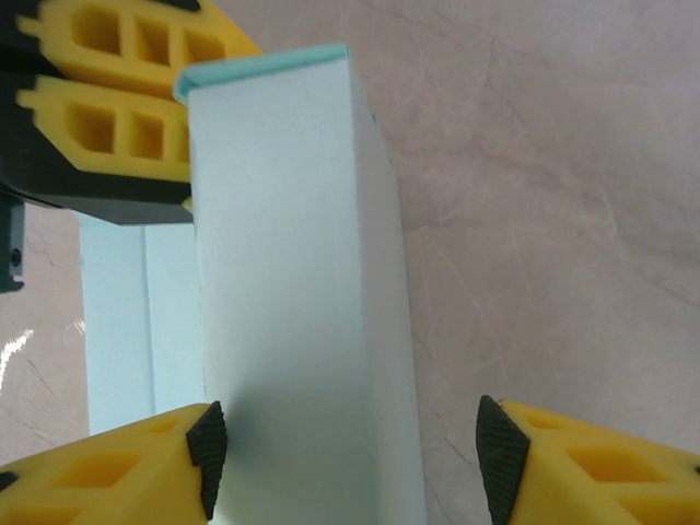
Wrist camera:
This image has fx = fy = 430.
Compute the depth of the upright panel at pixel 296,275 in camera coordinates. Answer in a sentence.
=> The upright panel at pixel 296,275 sits about 9.1 cm away.
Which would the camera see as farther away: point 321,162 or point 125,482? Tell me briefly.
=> Point 321,162.
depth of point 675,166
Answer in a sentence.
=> I'd estimate 15.0 cm.
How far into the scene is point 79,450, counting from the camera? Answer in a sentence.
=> It's about 6.9 cm away.
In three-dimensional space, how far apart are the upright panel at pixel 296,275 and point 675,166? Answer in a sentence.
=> They're about 14.4 cm apart.
